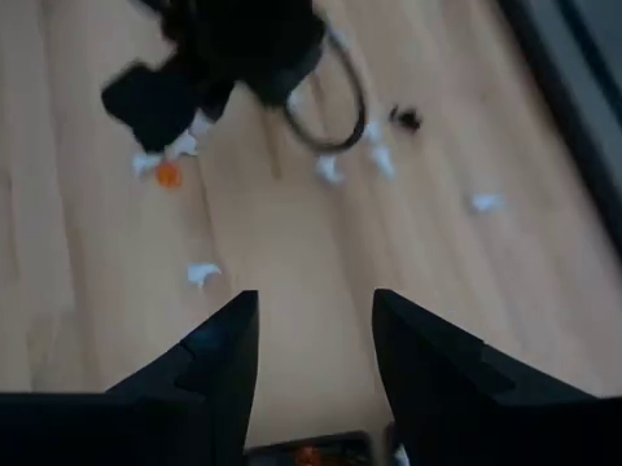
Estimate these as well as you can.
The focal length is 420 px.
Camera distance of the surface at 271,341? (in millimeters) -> Roughly 381 millimeters from the viewpoint.
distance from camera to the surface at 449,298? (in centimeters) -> Its depth is about 41.6 centimeters.
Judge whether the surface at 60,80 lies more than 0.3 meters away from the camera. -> yes
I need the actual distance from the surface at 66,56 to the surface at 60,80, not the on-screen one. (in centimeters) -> ~3.1 centimeters
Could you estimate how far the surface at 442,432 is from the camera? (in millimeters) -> Around 73 millimeters.
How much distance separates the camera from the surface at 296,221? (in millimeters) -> The surface at 296,221 sits about 416 millimeters away.
